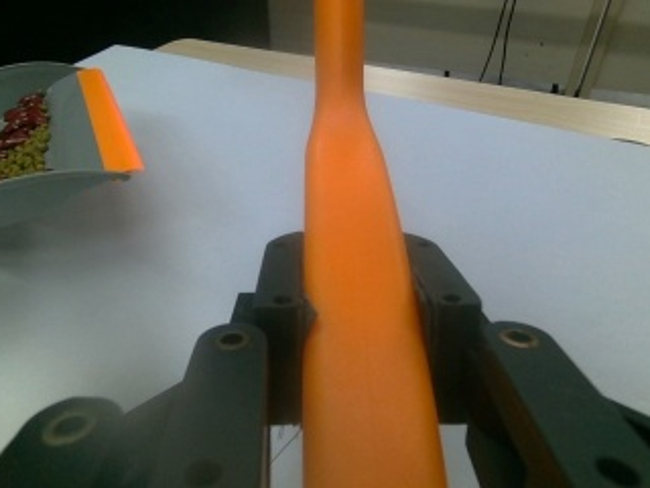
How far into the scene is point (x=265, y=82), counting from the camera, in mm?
It's 416 mm away.
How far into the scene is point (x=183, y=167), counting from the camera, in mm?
It's 314 mm away.
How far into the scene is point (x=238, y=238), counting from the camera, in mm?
It's 253 mm away.
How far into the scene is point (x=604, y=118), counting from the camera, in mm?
It's 363 mm away.
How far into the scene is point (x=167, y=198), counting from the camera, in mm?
It's 288 mm away.
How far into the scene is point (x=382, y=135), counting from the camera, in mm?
It's 328 mm away.
